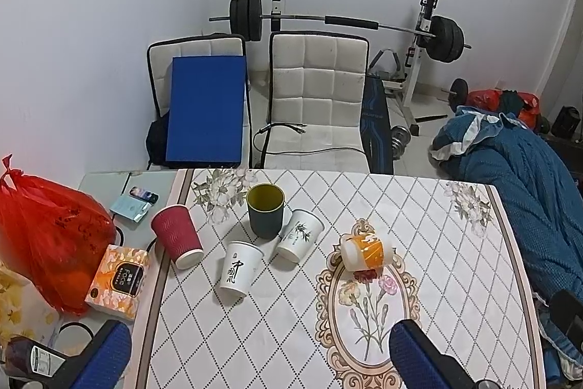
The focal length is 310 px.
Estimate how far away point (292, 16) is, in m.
1.672
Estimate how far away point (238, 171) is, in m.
0.779
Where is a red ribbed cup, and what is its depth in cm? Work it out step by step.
Position in the image: (173, 226)
Opposite edges: (162, 245), (194, 229)
Span in the image = √((194 - 162)² + (245 - 229)²) = 36 px
Real span ≈ 7.3 cm
Depth = focal length × real span / span in the image = 310 × 7.3 / 36 = 62.9 cm
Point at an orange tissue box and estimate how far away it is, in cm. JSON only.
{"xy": [116, 287], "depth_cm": 55.1}
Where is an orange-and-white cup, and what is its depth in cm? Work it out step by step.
Position in the image: (369, 249)
Opposite edges: (366, 233), (368, 269)
Span in the image = √((368 - 366)² + (269 - 233)²) = 36 px
Real span ≈ 6.8 cm
Depth = focal length × real span / span in the image = 310 × 6.8 / 36 = 58.6 cm
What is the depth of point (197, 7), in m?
1.599
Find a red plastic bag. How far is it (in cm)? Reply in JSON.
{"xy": [59, 231], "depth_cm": 51.8}
